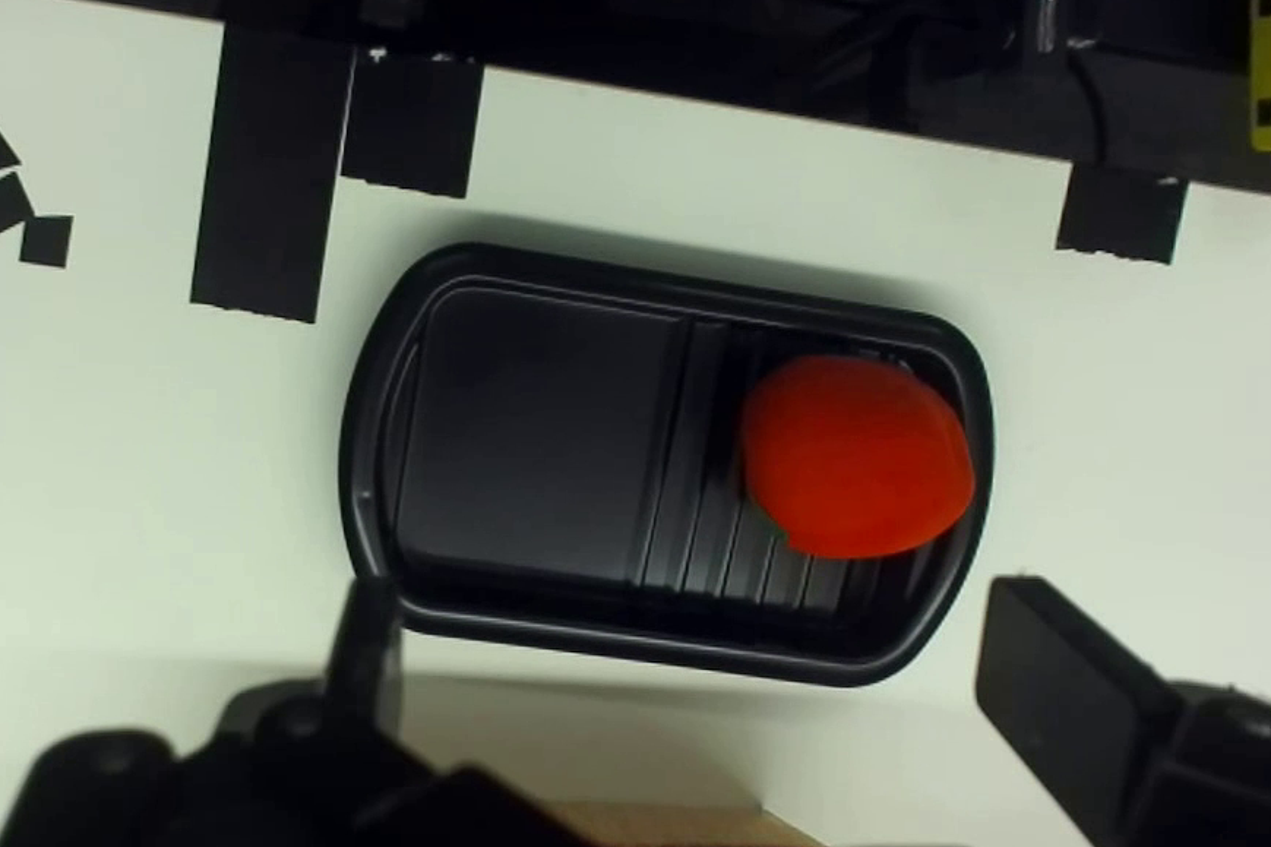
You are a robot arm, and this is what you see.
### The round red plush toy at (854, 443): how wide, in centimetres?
7.9 cm

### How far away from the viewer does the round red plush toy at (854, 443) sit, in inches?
15.0 in

